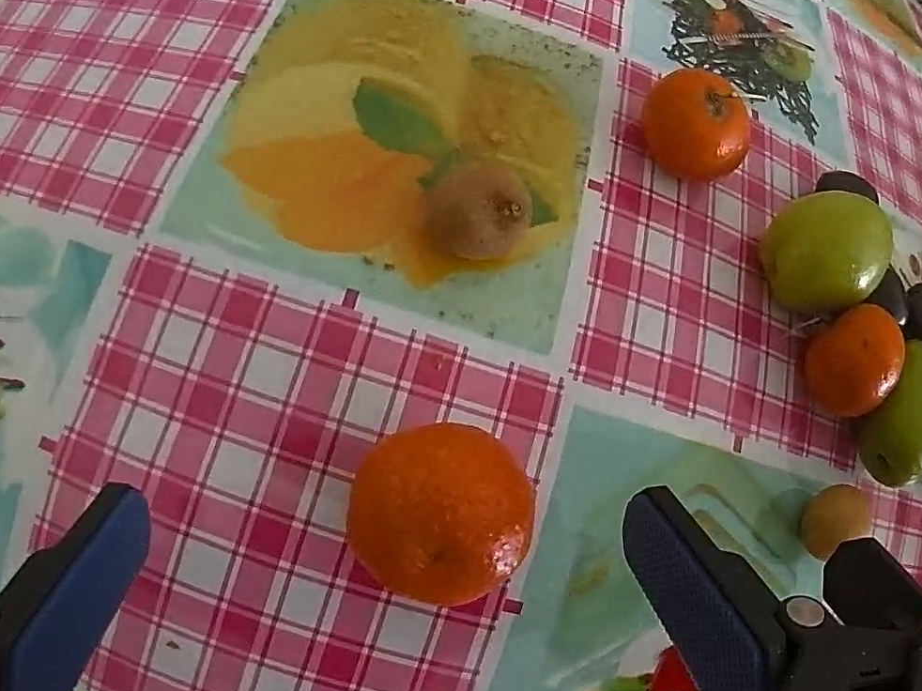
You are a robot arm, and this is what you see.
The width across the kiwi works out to 0.028m.
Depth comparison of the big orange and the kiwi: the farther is the kiwi.
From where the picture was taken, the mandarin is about 0.144m away.
